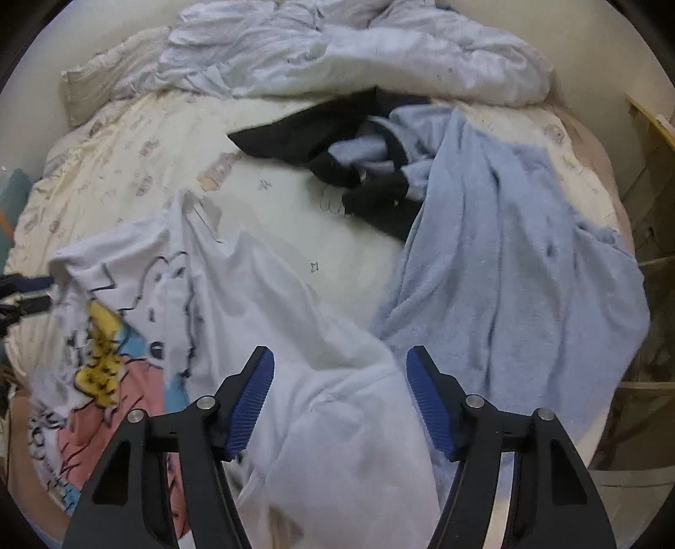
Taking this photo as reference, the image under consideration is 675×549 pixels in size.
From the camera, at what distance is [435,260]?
0.604 feet

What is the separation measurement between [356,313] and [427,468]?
0.418 ft

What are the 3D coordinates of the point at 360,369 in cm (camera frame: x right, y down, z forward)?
(1.5, 5.7, 16.6)

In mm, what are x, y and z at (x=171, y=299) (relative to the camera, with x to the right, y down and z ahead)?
(-127, 12, 170)

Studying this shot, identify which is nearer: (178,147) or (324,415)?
(324,415)

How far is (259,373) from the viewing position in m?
0.088

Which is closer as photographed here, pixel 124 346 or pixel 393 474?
pixel 393 474

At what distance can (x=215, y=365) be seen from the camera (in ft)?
0.526

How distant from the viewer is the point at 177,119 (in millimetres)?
419

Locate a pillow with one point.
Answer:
[109,72]

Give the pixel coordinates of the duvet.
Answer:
(358, 46)

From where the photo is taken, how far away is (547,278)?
0.504ft

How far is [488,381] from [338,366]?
112 mm

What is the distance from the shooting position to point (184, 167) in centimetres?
31.3

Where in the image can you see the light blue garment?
[514, 262]

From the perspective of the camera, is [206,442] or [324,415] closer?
[206,442]

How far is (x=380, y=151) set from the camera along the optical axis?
223 mm

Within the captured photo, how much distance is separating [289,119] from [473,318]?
30.9 centimetres

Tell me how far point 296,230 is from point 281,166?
10.0 centimetres

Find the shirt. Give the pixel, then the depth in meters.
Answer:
[295, 321], 0.190 meters

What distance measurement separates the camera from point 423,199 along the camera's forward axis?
0.202m
